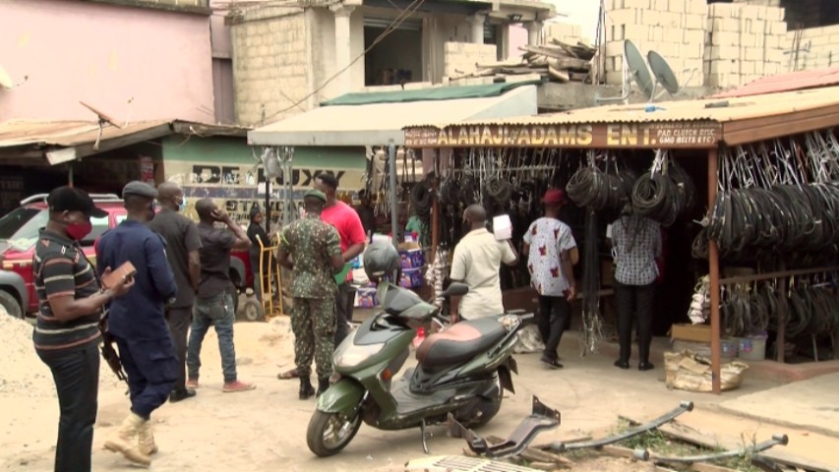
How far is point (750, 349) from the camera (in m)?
7.902
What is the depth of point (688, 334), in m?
7.980
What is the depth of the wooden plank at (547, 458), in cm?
555.1
